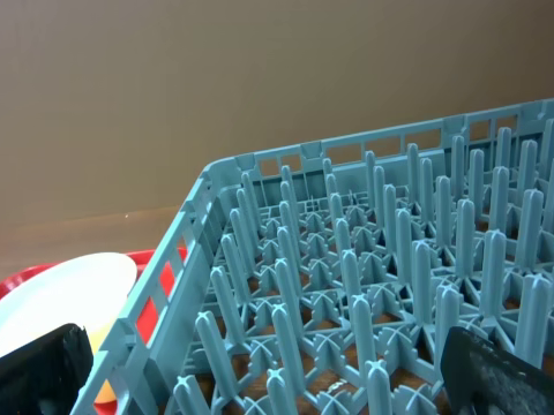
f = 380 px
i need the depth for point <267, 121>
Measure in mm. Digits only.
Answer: 605
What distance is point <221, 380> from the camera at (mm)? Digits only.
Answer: 273
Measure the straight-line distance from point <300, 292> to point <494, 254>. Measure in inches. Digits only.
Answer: 6.7
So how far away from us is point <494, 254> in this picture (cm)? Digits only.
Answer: 29.1
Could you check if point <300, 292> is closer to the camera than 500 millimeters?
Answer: yes
